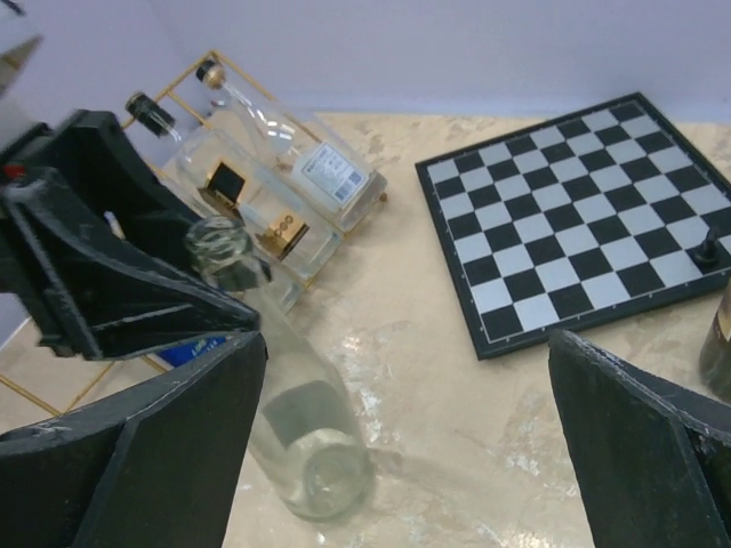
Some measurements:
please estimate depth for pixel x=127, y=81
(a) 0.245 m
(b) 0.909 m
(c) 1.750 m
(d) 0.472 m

b

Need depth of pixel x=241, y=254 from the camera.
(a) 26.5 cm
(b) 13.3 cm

a

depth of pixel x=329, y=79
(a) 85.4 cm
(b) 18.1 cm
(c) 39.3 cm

a

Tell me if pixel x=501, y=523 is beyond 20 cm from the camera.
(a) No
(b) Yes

b

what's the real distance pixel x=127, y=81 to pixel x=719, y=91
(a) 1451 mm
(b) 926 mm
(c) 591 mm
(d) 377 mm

b

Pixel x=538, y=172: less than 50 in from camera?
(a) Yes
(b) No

a

